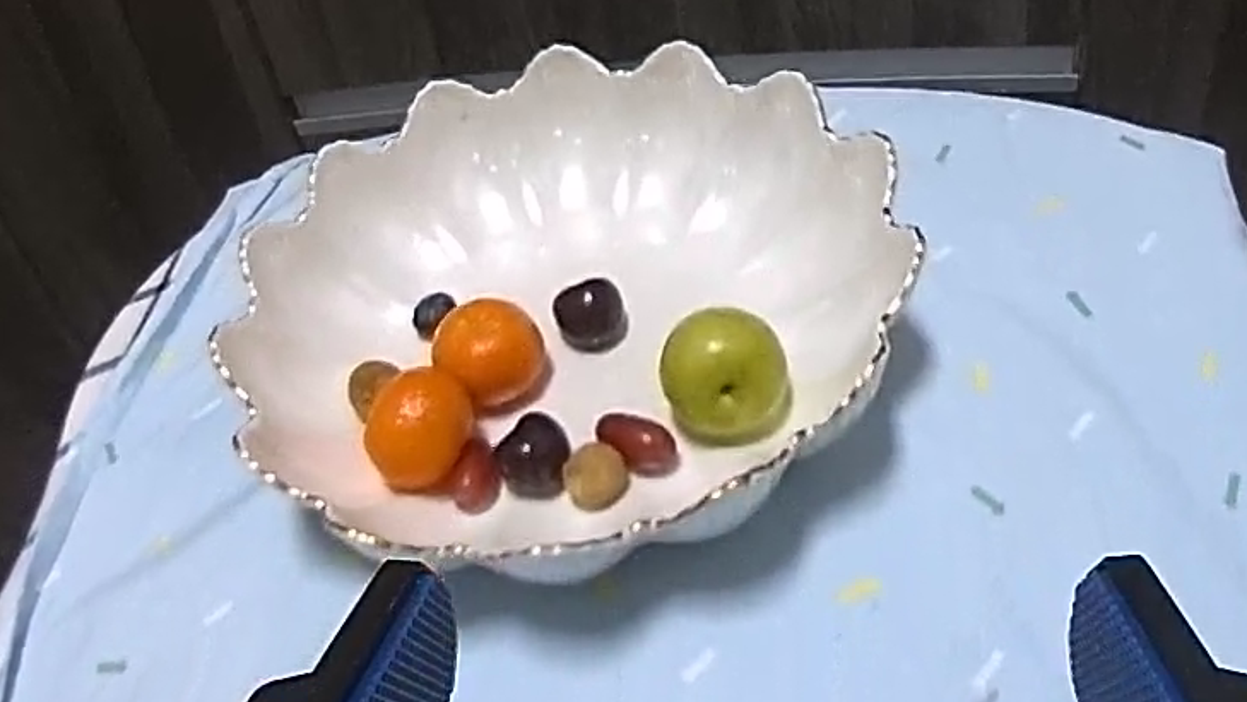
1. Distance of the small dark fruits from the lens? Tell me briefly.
Looks like 383mm.
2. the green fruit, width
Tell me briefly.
Best guess: 47mm.
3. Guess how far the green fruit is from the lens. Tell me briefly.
The green fruit sits about 381mm away.
